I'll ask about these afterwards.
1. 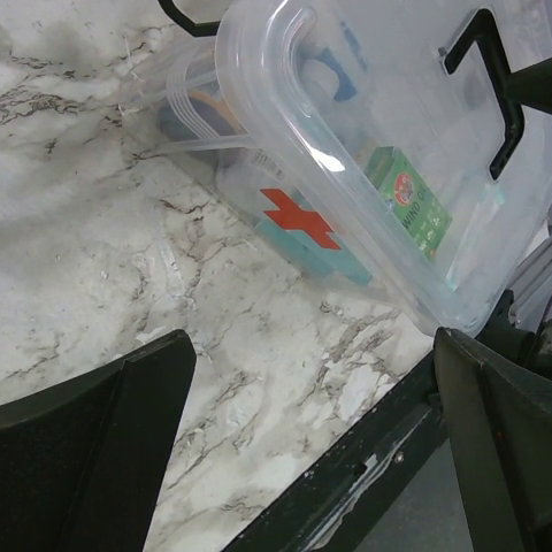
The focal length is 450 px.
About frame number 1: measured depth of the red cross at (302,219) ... 0.252 metres
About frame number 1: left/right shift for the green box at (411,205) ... 0.045 metres to the right
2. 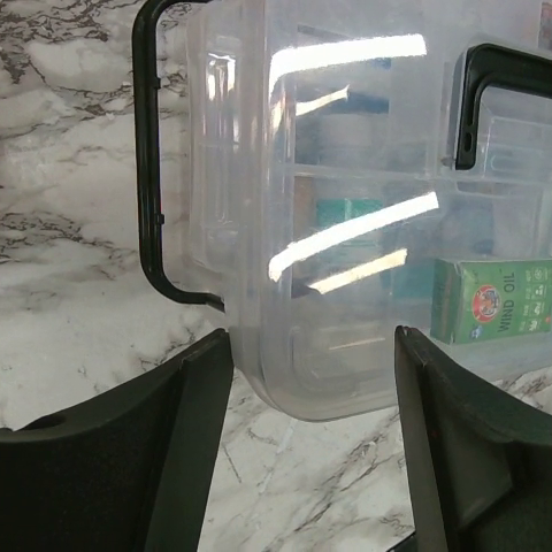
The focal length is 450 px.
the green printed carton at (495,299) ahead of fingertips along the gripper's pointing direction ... 0.027 metres
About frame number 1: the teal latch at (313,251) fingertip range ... 0.150 metres
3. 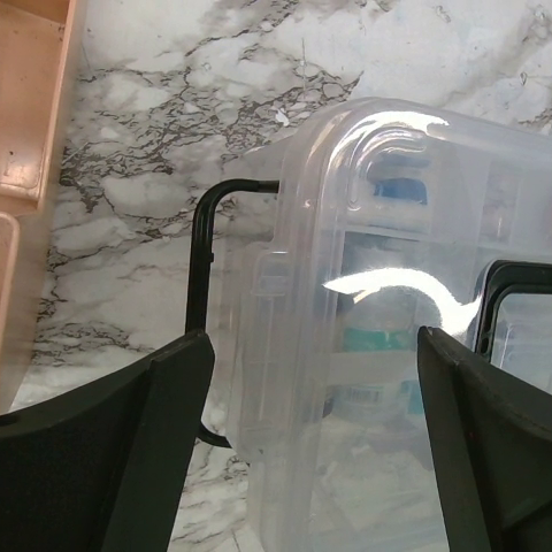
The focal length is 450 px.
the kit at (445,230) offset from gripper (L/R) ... 0.043 metres to the right
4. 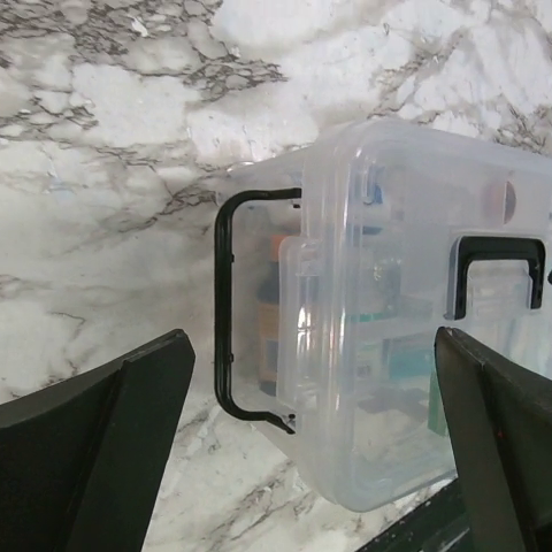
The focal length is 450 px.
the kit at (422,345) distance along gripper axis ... 0.029 metres
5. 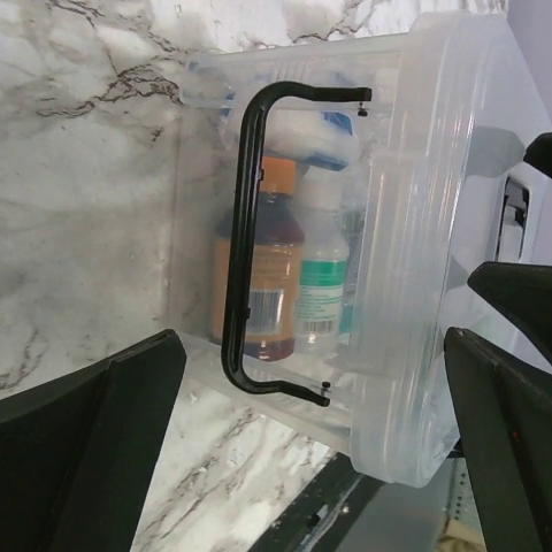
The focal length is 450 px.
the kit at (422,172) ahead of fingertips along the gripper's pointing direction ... 0.029 metres
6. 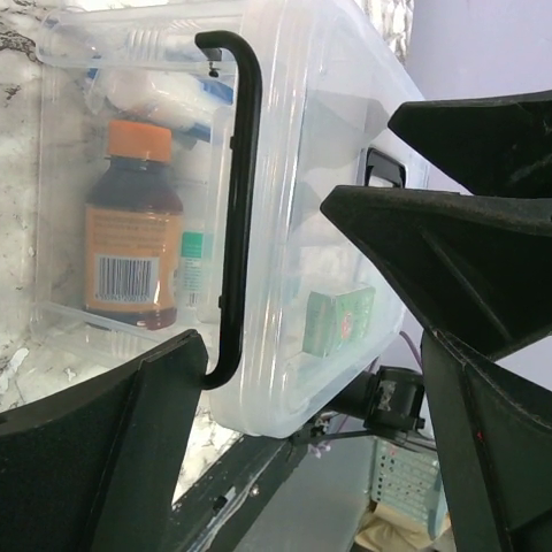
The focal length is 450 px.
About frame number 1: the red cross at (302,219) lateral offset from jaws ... 0.010 metres to the left
